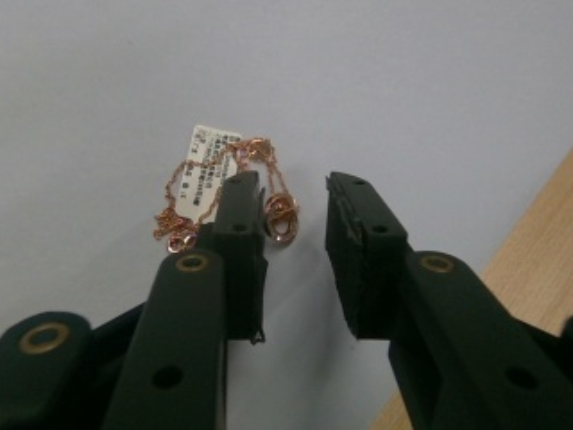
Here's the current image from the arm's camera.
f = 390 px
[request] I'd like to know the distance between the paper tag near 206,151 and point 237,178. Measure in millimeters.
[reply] 25mm
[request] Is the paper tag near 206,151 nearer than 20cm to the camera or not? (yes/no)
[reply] Yes
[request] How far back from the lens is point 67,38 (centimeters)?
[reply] 12.0cm
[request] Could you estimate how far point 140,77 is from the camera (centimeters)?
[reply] 12.1cm
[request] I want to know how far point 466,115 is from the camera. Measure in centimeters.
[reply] 14.4cm
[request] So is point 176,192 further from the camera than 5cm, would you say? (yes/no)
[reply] Yes
